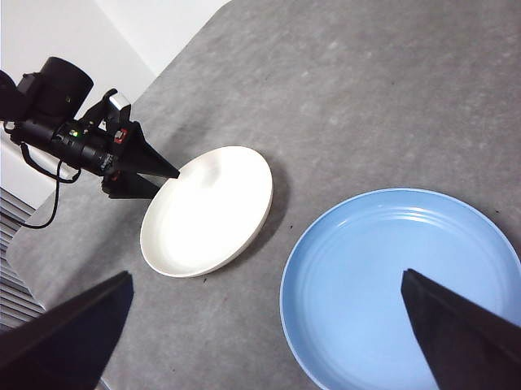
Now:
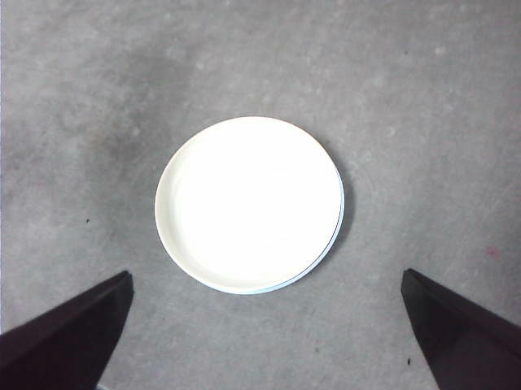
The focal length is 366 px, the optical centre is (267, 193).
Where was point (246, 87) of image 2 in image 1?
[385, 143]
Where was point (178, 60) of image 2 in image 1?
[311, 117]
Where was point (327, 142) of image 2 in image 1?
[496, 213]
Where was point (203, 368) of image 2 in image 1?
out of view
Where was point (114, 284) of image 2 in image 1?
on the gripper
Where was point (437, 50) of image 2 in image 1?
out of view
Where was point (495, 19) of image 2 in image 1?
out of view
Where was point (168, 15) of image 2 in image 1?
[305, 73]
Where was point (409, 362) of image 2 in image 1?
out of view
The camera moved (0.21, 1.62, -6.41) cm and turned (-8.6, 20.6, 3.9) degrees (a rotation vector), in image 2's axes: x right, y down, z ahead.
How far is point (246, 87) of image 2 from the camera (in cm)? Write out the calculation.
In image 1: (385, 143)
Lens distortion: small
Corrected for the turn = (385, 143) rotated by (8.6, -20.6, -3.9) degrees = (246, 85)
Disparity in y = 85 - 87 = -2 px, too small to triangulate
Depth by eye ≈ 50.4 cm
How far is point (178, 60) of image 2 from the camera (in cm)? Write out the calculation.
In image 1: (311, 117)
Lens distortion: small
Corrected for the turn = (311, 117) rotated by (8.6, -20.6, -3.9) degrees = (169, 56)
Disparity in x = 169 - 178 = -9 px, too small to triangulate
Depth by eye ≈ 54.9 cm
